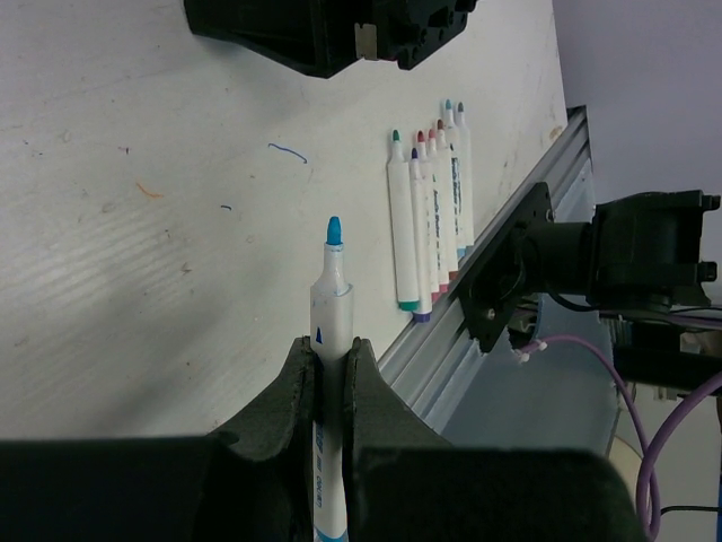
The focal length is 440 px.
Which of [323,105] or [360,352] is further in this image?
[323,105]

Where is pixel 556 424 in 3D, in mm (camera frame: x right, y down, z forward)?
(233, 184, 539)

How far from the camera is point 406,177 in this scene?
10.66 inches

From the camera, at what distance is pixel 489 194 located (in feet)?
1.249

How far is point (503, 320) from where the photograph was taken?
383 millimetres

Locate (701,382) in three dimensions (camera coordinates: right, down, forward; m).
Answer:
(0.532, 0.172, 0.694)

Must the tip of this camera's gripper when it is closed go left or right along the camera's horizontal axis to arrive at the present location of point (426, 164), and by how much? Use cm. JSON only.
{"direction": "right", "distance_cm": 4.7}

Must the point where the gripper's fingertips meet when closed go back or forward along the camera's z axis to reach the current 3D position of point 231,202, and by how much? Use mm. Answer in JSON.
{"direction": "forward", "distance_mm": 40}

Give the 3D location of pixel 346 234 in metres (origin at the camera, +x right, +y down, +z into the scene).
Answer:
(-0.012, -0.022, 0.245)

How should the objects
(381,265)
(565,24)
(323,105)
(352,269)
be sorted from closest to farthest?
(323,105)
(352,269)
(381,265)
(565,24)

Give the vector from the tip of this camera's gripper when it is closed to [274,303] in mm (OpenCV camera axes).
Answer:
(-36, -11, 60)

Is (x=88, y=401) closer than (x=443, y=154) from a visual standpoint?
Yes

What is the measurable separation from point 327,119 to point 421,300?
12.8 cm

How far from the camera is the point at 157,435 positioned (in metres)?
0.168

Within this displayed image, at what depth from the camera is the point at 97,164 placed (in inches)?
5.82

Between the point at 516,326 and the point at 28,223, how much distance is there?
385 mm

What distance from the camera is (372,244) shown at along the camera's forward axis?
10.32 inches

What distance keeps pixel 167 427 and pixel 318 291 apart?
3.94 inches

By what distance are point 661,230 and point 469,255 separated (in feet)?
0.438

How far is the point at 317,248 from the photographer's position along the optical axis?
22.8 cm

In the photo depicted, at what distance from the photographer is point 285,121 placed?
20.8 cm

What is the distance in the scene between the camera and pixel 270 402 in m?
0.090

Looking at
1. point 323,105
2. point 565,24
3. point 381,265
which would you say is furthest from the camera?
point 565,24

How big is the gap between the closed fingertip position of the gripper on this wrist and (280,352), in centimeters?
7.4

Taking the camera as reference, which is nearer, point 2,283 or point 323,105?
point 2,283

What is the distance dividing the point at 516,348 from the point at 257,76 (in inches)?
13.33

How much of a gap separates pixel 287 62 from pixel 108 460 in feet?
0.451
